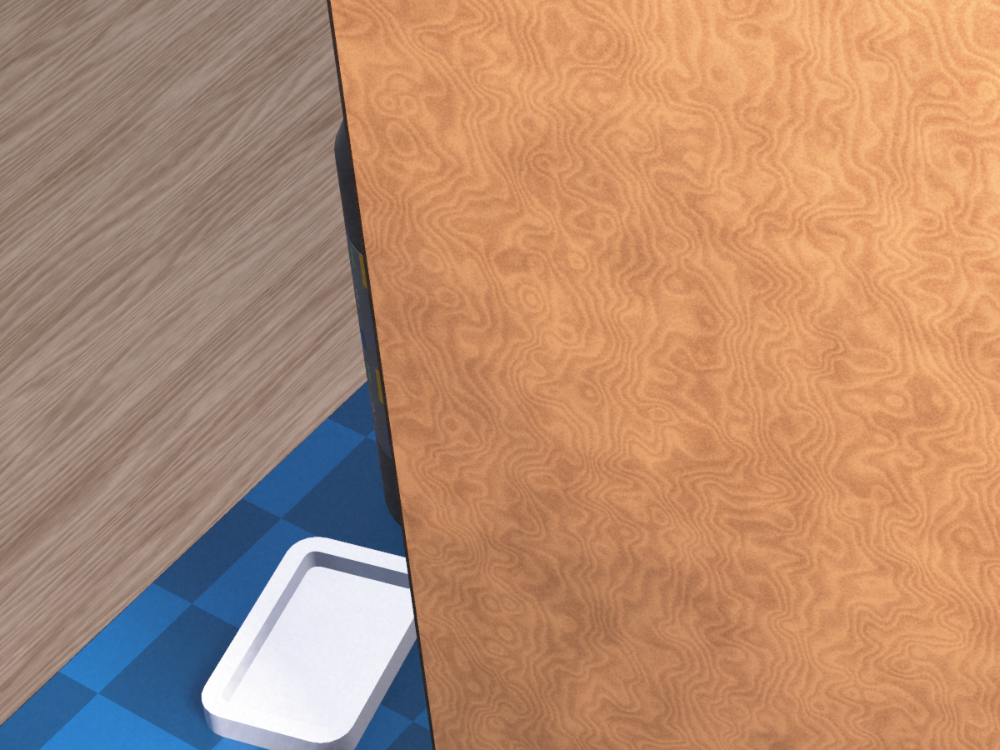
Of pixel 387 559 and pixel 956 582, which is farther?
pixel 387 559

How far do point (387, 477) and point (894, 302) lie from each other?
491 millimetres

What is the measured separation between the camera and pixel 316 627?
127.6 cm

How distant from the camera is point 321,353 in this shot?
2366 millimetres

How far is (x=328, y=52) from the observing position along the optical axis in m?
2.635

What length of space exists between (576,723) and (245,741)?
0.246 meters

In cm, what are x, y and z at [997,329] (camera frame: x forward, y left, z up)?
(83.2, -13.1, 1.2)

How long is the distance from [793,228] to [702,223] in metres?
0.027

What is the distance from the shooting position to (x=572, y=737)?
1.035m

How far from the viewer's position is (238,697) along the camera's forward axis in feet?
4.109

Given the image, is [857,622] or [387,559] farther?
[387,559]

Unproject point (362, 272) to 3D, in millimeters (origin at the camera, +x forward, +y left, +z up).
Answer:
(1223, 53, 40)

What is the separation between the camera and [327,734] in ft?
4.012

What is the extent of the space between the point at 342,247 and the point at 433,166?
157.3cm

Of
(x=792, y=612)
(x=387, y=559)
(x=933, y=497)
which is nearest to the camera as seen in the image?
(x=933, y=497)

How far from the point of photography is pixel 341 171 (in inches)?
47.13

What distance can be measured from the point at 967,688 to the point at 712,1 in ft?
0.802

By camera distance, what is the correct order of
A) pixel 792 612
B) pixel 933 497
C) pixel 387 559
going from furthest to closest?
pixel 387 559
pixel 792 612
pixel 933 497

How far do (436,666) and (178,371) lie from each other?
134.5cm

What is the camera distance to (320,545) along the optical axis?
51.07 inches

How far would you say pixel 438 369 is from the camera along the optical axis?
0.941 m

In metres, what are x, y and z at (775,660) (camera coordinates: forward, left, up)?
(0.963, -0.084, -0.087)

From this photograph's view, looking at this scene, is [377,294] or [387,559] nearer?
[377,294]
